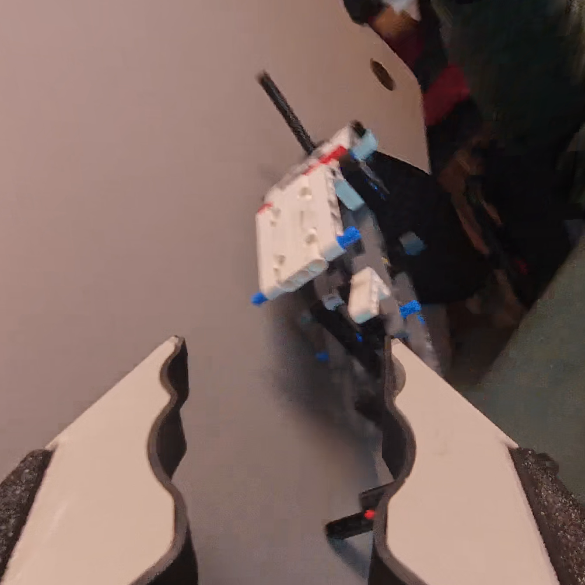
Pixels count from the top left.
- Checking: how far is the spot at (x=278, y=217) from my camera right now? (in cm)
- approx. 23.4 cm
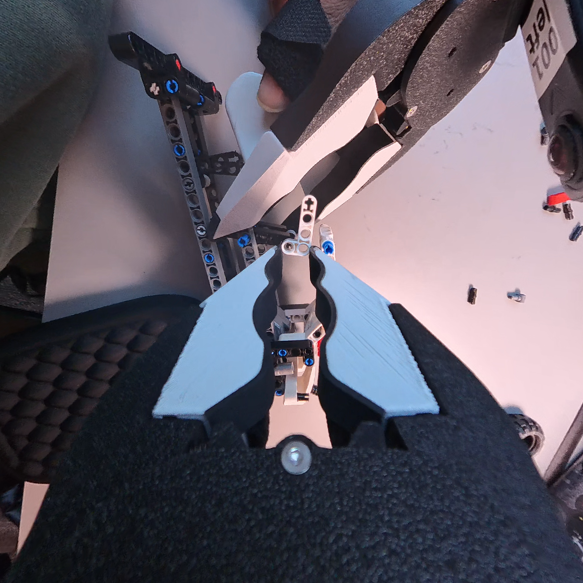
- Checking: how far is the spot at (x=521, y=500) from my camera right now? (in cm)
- approx. 5.0 cm
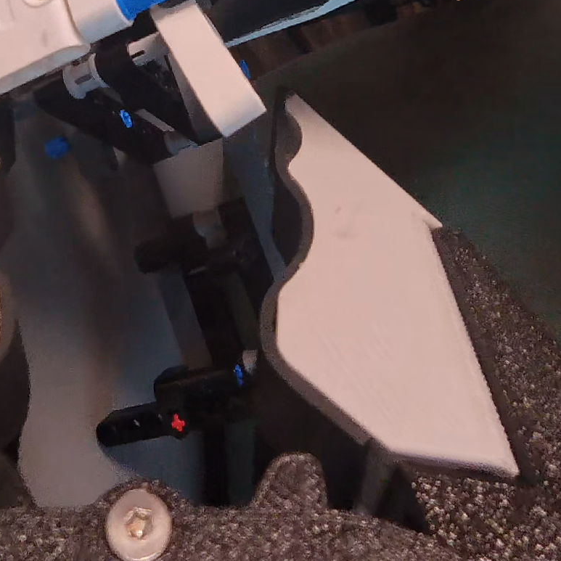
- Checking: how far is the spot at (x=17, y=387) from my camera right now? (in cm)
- approx. 7.2 cm
